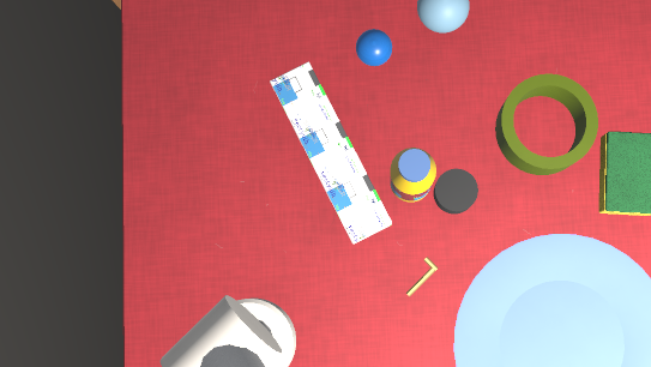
the sponge at (630,173) depth (from camera):
810 mm
the box at (331,152) depth (from camera):
831 mm
the point at (631,311) depth (from camera):
814 mm
the point at (203,365) depth (from camera):
652 mm
